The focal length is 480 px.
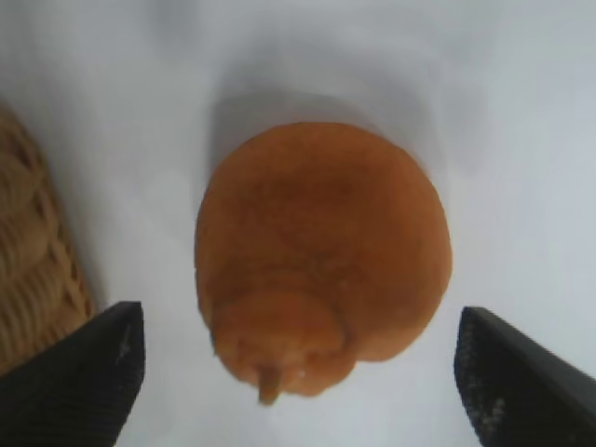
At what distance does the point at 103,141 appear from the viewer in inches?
7.05

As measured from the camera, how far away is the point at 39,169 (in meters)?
0.177

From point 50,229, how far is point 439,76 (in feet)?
0.487

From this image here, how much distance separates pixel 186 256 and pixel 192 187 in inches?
1.28

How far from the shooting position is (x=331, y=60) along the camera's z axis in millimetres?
146

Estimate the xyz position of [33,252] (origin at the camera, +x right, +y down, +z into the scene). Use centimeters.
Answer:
(-10.1, 1.5, 17.3)

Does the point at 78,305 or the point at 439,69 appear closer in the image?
the point at 439,69

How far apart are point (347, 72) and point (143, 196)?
0.309 ft

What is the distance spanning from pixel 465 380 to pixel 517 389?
2.4 cm

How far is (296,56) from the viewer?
0.149 metres

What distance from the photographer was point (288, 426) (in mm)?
236

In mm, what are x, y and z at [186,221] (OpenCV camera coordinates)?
(-50, 4, 188)

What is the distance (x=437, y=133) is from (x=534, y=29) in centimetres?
3.6

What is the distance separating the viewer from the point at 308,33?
144 mm

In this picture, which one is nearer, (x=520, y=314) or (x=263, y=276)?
(x=263, y=276)

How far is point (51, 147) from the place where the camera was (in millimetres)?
181

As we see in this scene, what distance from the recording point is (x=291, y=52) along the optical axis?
148mm

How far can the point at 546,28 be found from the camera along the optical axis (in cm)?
12.3

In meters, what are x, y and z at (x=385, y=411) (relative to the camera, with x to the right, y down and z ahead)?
(0.033, 0.091, 0.220)

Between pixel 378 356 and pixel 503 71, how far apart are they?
0.272 ft

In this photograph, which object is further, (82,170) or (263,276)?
(82,170)
